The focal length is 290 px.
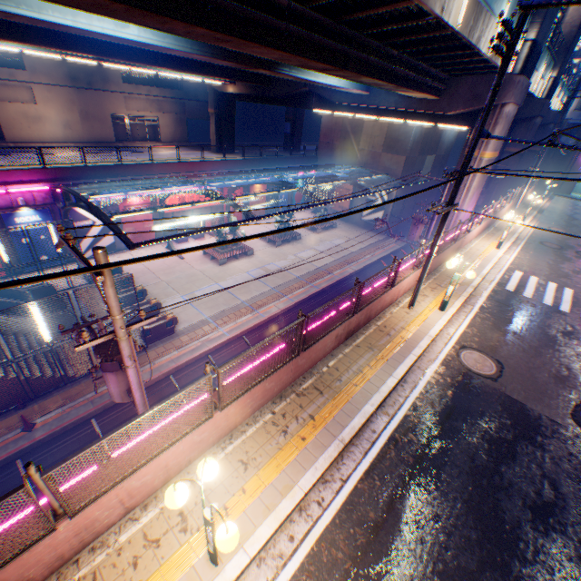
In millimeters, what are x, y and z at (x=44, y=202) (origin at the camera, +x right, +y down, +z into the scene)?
(-17289, -6168, 20453)

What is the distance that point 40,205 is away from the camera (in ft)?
66.8

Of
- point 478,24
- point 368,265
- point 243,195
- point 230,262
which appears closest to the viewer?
point 478,24

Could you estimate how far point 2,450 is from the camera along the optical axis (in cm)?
1129

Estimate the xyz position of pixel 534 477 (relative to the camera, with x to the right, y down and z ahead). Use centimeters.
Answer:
(550, 423, 655)

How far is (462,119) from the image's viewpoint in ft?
66.9

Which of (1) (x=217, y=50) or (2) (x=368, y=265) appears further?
(2) (x=368, y=265)

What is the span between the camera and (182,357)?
16.2 m

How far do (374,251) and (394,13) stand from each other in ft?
74.9

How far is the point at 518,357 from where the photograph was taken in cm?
1007

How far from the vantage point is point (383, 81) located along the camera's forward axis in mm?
14555

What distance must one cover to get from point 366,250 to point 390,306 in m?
21.5

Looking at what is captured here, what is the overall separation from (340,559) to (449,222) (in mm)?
22637

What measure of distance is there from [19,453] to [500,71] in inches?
809

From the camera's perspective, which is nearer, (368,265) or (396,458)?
(396,458)

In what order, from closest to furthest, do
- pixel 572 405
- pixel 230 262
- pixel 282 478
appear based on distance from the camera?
pixel 282 478
pixel 572 405
pixel 230 262

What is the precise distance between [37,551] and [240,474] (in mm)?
3063

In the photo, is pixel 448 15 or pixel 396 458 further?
pixel 448 15

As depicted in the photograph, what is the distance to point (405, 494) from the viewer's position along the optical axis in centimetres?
600

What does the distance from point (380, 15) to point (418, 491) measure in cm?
1531

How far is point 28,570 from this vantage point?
13.1 feet

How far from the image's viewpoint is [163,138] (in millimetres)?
43531

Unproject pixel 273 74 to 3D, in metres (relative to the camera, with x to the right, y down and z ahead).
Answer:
(-0.99, -12.66, 17.06)
